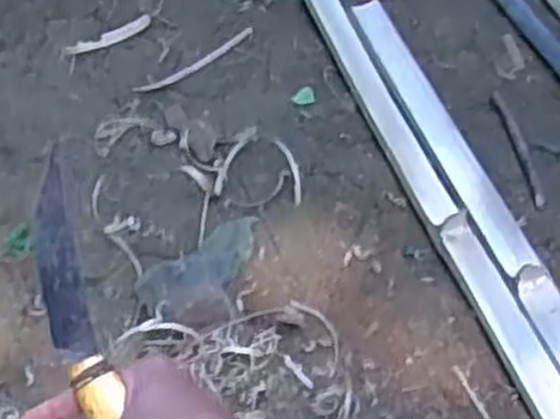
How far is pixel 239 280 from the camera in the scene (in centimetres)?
92.9

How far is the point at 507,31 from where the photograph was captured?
43.56 inches

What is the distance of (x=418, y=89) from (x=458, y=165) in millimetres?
114

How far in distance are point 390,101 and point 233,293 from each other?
29.6 centimetres

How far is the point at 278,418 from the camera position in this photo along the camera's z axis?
843mm

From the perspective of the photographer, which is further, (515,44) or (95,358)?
(515,44)

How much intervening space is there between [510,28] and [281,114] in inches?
12.26

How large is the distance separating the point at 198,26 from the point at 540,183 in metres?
0.464

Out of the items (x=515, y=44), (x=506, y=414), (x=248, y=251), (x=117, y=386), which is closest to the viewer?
(x=117, y=386)

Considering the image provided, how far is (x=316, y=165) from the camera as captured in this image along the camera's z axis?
1018 mm

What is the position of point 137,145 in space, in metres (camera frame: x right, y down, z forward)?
(-0.160, -0.072, 1.040)

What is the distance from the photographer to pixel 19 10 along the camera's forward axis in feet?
3.907

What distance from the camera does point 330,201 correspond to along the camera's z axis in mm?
985

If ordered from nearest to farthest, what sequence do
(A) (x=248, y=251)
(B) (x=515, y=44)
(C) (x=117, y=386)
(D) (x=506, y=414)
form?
1. (C) (x=117, y=386)
2. (D) (x=506, y=414)
3. (A) (x=248, y=251)
4. (B) (x=515, y=44)

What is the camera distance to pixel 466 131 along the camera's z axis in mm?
1029

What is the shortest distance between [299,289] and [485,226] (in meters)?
0.202

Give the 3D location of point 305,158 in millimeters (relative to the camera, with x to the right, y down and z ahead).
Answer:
(30, -57, 1021)

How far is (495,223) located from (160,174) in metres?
0.369

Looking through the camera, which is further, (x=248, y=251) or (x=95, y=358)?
(x=248, y=251)

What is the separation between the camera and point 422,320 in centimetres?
89.8

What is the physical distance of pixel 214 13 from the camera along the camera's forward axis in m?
1.150

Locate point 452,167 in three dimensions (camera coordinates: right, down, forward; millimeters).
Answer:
(189, -46, 972)

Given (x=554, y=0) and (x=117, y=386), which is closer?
(x=117, y=386)
